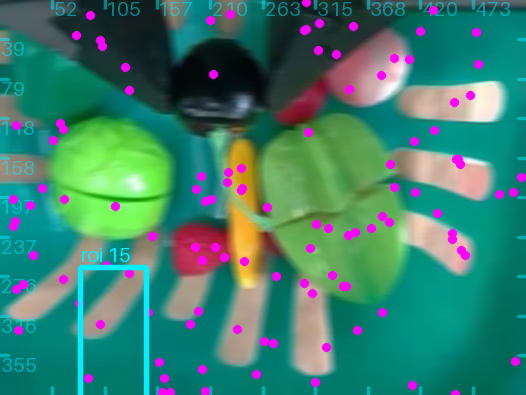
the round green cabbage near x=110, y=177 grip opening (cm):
4.8
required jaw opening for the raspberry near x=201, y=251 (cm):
2.5
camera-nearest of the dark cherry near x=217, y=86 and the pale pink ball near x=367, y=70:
dark cherry
